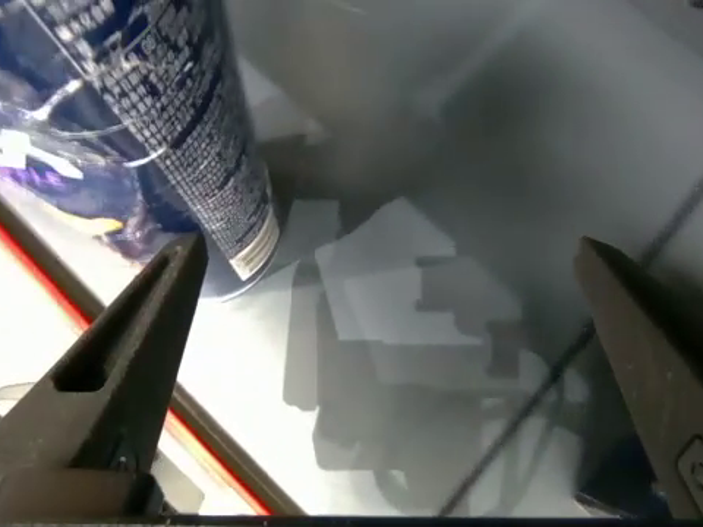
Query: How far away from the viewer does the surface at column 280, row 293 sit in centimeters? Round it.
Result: Around 21 centimeters.
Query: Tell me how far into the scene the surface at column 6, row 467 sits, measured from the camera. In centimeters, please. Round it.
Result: That's 6 centimeters.
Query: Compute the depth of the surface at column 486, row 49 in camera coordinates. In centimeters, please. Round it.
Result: It's about 25 centimeters away.
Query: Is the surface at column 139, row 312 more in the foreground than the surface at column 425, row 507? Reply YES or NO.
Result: YES
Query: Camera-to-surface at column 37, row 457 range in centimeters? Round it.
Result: I'd estimate 6 centimeters.
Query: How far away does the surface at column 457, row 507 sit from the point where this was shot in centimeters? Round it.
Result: Looks like 19 centimeters.
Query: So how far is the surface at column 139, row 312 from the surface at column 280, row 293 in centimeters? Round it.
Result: Close to 12 centimeters.
